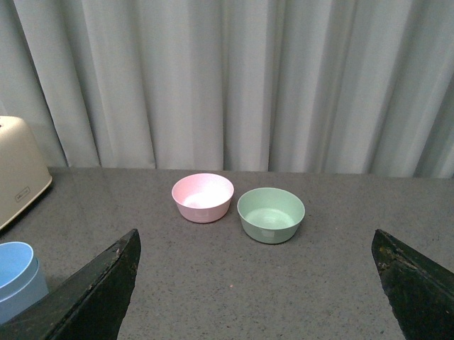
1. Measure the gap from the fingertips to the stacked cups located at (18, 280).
Looks like 33.6 cm.
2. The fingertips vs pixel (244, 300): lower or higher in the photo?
The fingertips are higher in the photo.
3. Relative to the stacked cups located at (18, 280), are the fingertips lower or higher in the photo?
In the photo, the fingertips appear higher than the stacked cups located at (18, 280).
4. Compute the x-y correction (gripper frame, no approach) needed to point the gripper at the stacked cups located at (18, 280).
Shift 24.2 cm left and 19.0 cm down.
